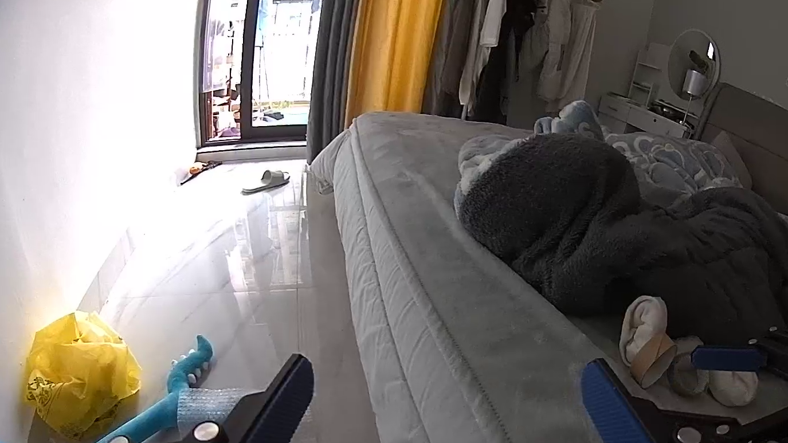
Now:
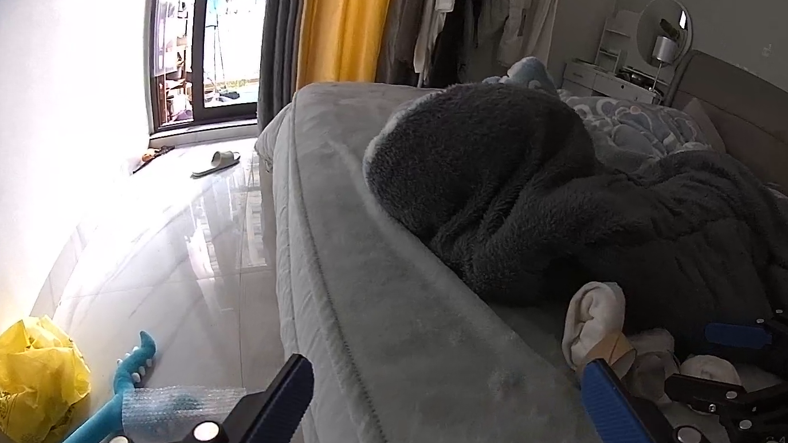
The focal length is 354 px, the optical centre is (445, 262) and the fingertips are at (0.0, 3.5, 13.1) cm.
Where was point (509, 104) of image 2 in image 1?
[580, 153]
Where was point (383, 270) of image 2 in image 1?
[477, 284]
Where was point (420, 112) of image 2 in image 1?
[511, 156]
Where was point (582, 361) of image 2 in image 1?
[633, 357]
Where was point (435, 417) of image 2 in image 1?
[532, 394]
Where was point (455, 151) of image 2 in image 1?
[540, 191]
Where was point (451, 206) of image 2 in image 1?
[533, 235]
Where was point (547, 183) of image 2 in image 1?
[609, 218]
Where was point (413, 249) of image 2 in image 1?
[498, 268]
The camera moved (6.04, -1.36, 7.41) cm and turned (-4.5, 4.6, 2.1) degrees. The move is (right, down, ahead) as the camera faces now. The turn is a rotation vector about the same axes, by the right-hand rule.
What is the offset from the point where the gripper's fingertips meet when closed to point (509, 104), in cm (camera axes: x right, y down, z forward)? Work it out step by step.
In image 1: (580, 153)
Lens distortion: too large to triangulate
Estimated depth ≈ 29.8 cm
Right of the camera ≈ 5.9 cm
Down from the camera ≈ -14.5 cm
From the fingertips = (right, down, depth) - fingertips = (5.9, -14.5, 29.8) - (0.0, 3.5, 13.1) = (5.9, -18.0, 16.7) cm
If I closed now, would that point be between the fingertips? no
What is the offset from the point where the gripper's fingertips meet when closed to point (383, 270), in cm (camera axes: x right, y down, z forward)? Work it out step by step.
In image 1: (477, 284)
Lens distortion: small
Corrected for the turn = (477, 284) rotated by (4.5, -4.6, -2.1) degrees = (449, 255)
Shift in x = 449 - 383 = 66 px
Pixels from centre = 449 - 445 = 4 px
Depth = (focal length · move right - pixels from centre · move ahead) / shift = (354 · 6.04 - 4 · 7.41) / 66 = (2138.16 - 29.64) / 66 = 2108.52 / 66 = 31.9 cm
Right of the camera = (x - centre x) · depth / focal length = (383 - 445) · 31.9 / 354 = -5.6 cm
Down from the camera = (y - centre y) · depth / focal length = (270 - 262) · 31.9 / 354 = 0.7 cm
From the fingertips = (right, down, depth) - fingertips = (-5.6, 0.7, 31.9) - (0.0, 3.5, 13.1) = (-5.6, -2.8, 18.8) cm
If I closed now, would that point be between the fingertips? no
